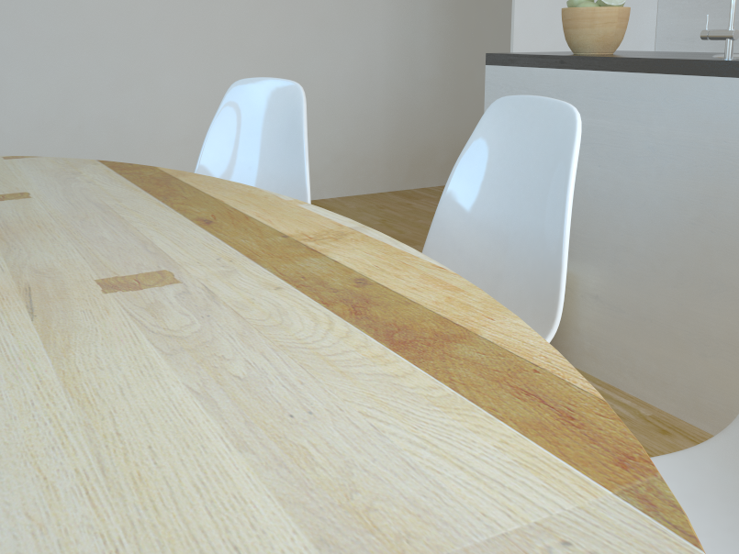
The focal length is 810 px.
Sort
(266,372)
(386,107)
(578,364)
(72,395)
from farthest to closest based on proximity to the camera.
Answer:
1. (386,107)
2. (578,364)
3. (266,372)
4. (72,395)

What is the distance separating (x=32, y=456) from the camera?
58 centimetres

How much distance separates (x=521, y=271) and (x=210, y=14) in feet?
11.3

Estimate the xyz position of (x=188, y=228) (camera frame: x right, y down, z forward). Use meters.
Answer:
(-0.28, -0.07, 1.24)

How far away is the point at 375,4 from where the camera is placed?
193 inches

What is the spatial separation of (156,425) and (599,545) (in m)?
0.33

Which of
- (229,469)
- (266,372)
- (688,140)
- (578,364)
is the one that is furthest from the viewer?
(578,364)

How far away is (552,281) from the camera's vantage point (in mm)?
1422

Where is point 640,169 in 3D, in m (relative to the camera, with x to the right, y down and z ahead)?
(0.74, -0.29, 2.21)

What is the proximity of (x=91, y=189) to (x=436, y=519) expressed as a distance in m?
1.22

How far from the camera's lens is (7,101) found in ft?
13.2

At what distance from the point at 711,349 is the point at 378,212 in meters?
2.76

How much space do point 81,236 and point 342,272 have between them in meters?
0.44

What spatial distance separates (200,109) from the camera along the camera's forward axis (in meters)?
4.52

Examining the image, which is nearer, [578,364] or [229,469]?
[229,469]

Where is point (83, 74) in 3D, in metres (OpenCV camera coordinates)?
(-1.50, -1.06, 4.16)

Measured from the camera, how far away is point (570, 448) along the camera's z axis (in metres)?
0.60

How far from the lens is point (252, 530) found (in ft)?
1.65

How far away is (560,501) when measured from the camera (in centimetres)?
54

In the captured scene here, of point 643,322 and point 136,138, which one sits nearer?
point 643,322

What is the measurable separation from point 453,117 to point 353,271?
4.54 m

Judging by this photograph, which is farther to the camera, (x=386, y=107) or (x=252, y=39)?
(x=386, y=107)

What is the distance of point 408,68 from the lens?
16.8 feet
